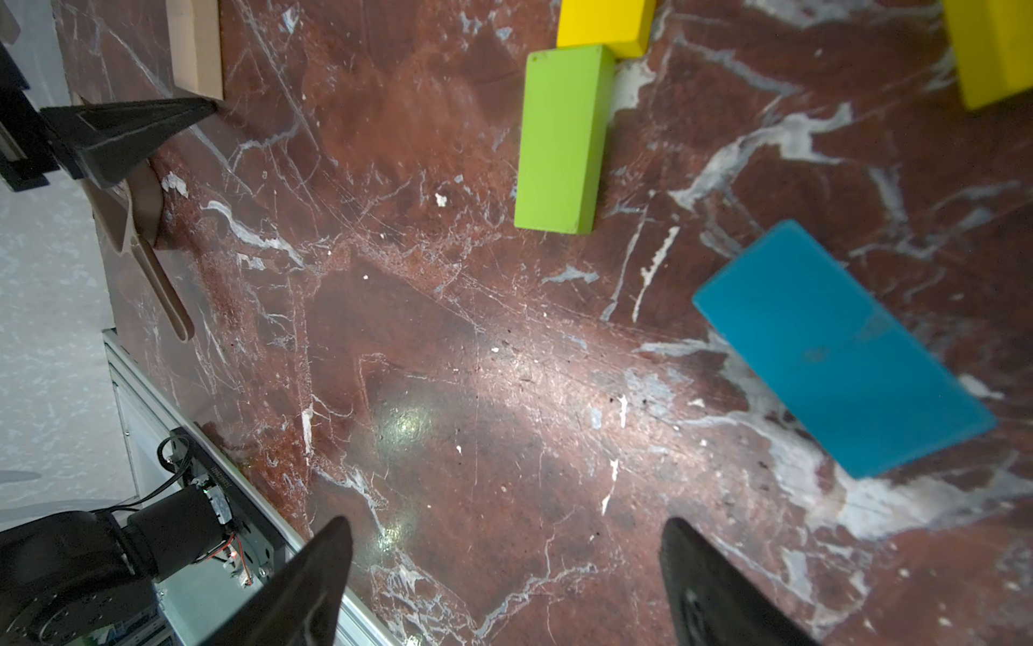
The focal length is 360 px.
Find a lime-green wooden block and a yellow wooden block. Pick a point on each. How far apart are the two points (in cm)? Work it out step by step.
Lime-green wooden block: at (561, 140), depth ≈ 11.6 cm
Yellow wooden block: at (603, 22), depth ≈ 10.3 cm
Offset across the image ≈ 2.7 cm
Depth offset = 11.6 − 10.3 = 1.3 cm
Total distance = √(offset across the image² + depth offset²) = √(2.7² + 1.3²) = 3.0 cm
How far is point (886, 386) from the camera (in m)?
0.090
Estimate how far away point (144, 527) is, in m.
0.311
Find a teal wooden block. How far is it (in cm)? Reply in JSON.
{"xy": [838, 348], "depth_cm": 9.2}
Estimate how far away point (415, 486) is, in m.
0.213
